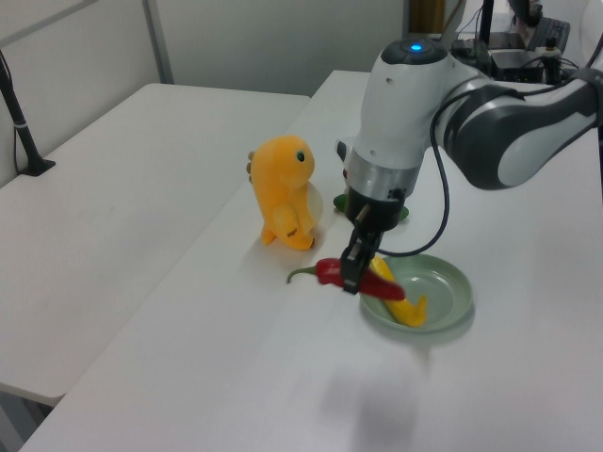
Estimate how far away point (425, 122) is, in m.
0.639
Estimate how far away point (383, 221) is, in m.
0.727
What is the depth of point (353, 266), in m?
0.738
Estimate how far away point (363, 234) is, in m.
0.741
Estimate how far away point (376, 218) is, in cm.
72.3
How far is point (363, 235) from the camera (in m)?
0.742
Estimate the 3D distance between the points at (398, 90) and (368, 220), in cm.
17.9
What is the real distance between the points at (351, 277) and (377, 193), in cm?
14.0
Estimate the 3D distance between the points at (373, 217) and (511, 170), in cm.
18.1
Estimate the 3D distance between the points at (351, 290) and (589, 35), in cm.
43.6
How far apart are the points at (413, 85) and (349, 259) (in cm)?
23.8
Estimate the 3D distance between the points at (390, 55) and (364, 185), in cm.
15.6
